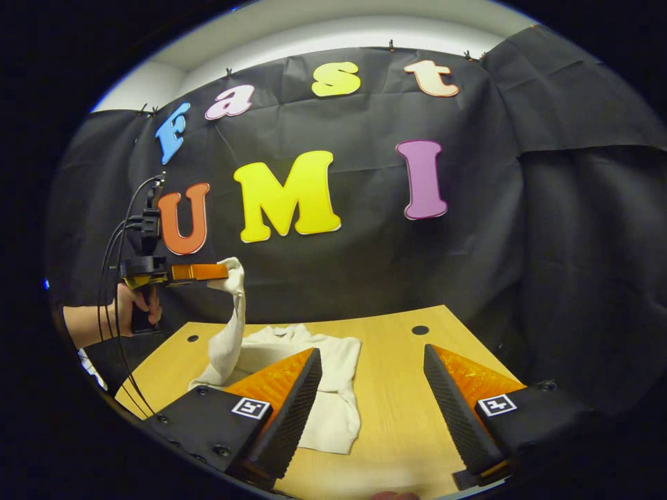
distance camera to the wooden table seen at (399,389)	36.5 cm
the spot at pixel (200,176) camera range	74.2 cm
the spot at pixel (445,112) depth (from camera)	61.6 cm
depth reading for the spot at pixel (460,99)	59.1 cm
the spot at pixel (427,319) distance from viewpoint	66.1 cm
